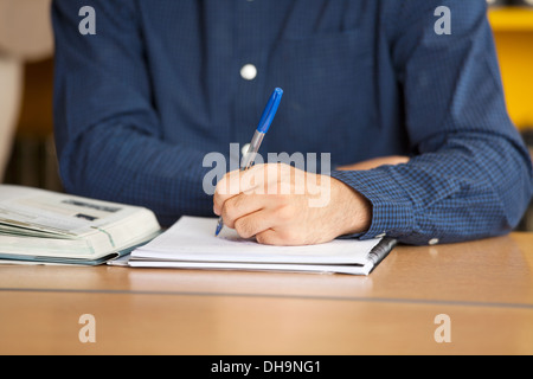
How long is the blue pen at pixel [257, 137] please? The object referred to as the blue pen at pixel [257, 137] is roughly 0.139 metres long.
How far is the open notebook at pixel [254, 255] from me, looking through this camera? Looking through the camera, the open notebook at pixel [254, 255] is about 0.849 metres away.
